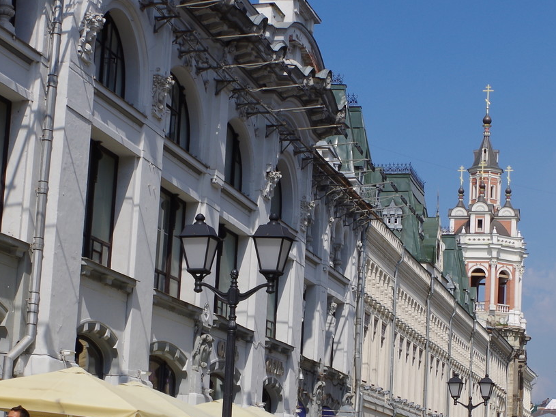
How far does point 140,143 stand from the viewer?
2977 centimetres

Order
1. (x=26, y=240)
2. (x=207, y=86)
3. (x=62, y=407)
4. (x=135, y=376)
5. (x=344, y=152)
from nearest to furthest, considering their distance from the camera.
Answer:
(x=62, y=407)
(x=26, y=240)
(x=135, y=376)
(x=207, y=86)
(x=344, y=152)

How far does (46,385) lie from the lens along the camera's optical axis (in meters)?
18.6

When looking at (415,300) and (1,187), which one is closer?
(1,187)

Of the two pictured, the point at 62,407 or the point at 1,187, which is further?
the point at 1,187

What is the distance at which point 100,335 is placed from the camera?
27950 millimetres

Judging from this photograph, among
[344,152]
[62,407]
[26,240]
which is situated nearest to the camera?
[62,407]

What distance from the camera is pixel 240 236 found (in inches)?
1483

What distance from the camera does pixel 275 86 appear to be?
38.5 m

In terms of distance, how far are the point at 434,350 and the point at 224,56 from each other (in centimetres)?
3976

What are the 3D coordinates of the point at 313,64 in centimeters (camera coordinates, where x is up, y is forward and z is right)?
(514, 4415, 127)

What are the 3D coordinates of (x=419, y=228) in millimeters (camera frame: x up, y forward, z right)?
(-1172, 72048, 8356)

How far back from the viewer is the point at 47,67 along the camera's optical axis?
25.6 m

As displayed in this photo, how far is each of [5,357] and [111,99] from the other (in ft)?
22.5

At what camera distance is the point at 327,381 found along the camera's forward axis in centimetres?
4683

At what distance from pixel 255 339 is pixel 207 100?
785 centimetres

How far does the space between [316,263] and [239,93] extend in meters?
10.9

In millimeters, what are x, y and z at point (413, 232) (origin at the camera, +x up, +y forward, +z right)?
(-1347, 68670, 7582)

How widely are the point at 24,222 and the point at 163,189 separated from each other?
794 cm

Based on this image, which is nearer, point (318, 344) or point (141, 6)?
point (141, 6)

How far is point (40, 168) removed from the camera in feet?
82.2

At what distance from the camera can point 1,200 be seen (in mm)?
25030

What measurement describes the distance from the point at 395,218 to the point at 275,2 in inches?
809
